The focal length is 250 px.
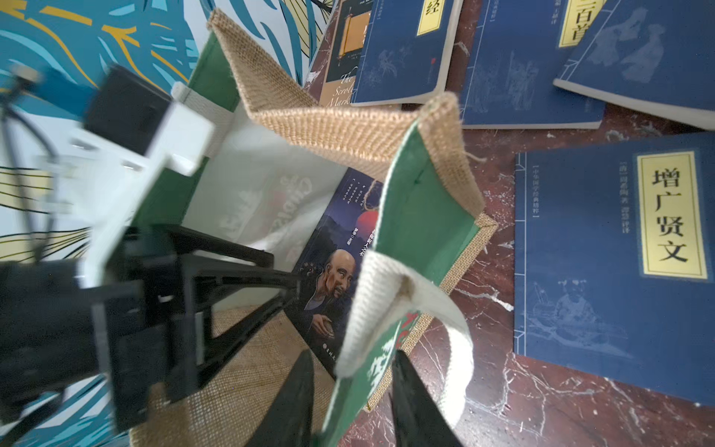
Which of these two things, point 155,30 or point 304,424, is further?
point 155,30

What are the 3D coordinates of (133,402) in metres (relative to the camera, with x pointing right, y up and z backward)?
(-0.100, -0.078, -0.115)

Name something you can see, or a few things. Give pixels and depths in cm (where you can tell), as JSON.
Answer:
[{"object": "dark portrait book", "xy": [336, 271], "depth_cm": 31.2}, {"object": "white handle", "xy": [457, 340]}]

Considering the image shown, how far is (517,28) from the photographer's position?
279 millimetres

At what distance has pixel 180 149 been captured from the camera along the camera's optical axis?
132mm

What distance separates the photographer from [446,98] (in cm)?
6.5

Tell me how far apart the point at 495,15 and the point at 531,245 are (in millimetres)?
253

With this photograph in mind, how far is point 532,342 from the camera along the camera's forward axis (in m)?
0.229

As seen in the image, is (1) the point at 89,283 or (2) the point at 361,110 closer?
(2) the point at 361,110

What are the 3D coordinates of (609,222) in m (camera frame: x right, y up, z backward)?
(0.221, -0.003, -0.214)

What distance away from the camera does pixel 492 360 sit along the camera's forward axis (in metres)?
0.249

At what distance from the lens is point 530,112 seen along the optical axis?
0.260 m

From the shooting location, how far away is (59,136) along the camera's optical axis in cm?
31.1

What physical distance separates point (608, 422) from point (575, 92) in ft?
0.887

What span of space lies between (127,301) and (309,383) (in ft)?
0.305

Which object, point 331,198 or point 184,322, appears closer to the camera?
point 184,322

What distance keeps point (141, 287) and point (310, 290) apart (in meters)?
0.222

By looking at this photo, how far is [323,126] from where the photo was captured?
94mm
